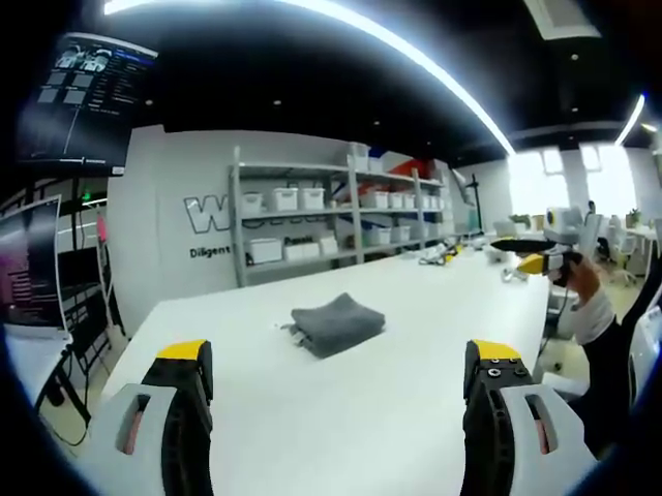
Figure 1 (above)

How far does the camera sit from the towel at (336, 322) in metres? Somewhere near 0.47 m.
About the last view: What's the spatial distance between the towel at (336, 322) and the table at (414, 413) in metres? That's roughly 0.27 m.
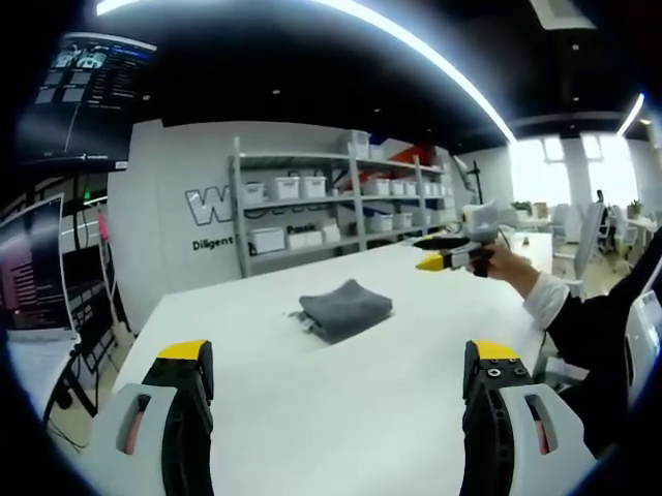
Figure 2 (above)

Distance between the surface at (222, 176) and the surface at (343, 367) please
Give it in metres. About 2.79 m, straight-line.
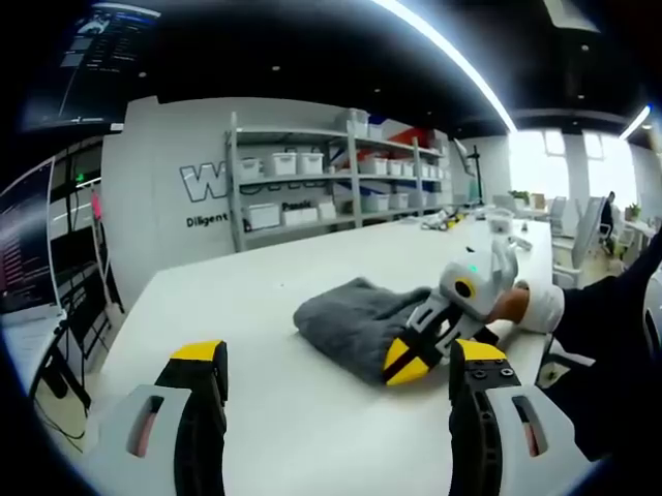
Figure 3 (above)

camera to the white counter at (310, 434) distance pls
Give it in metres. Estimated at 0.16 m.
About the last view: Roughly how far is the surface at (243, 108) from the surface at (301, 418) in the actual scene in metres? About 3.22 m.
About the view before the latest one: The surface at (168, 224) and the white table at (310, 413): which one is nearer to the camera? It's the white table at (310, 413).
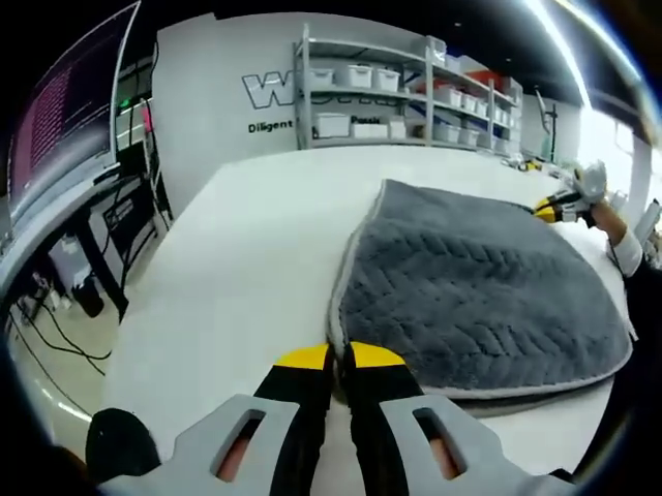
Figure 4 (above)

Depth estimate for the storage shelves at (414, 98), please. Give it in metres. It's 1.98 m away.
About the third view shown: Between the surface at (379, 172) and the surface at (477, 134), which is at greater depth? The surface at (477, 134) is further away.
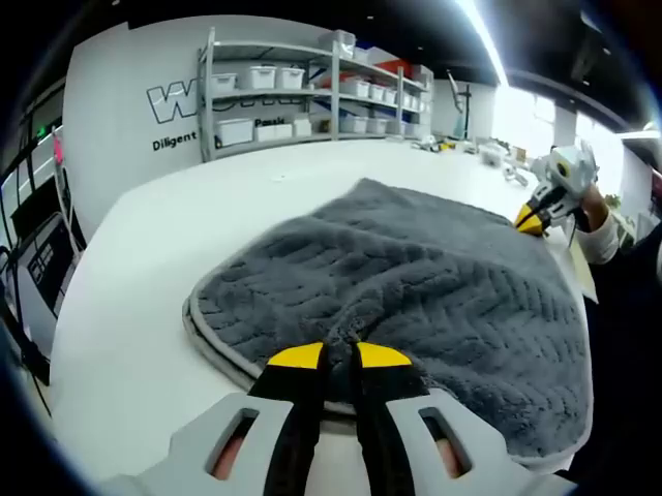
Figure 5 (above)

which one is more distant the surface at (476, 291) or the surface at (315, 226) The more distant is the surface at (315, 226).
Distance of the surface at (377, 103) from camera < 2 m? no
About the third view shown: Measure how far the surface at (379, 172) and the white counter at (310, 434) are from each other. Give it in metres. They're about 3.31 m apart.
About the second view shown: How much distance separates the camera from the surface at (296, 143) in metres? It's about 3.00 m away.
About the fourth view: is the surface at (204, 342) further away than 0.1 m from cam yes
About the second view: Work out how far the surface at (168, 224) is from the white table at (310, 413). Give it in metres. 2.73 m
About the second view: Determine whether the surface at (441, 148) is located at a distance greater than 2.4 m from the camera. yes
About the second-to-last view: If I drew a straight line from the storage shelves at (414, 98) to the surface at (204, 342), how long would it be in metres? That's roughly 2.76 m.
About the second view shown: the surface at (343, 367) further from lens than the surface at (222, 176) no
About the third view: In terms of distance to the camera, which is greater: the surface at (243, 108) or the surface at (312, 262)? My answer is the surface at (243, 108).
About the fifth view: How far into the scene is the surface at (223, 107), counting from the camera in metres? The camera is 1.93 m from the surface at (223, 107).
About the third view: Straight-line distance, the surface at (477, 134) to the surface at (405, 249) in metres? approx 5.98 m
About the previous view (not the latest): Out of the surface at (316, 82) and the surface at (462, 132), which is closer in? The closer one is the surface at (316, 82).
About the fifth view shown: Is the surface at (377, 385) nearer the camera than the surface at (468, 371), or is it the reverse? It's the surface at (377, 385).
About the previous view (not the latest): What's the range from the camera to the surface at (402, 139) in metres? It's 2.36 m away.
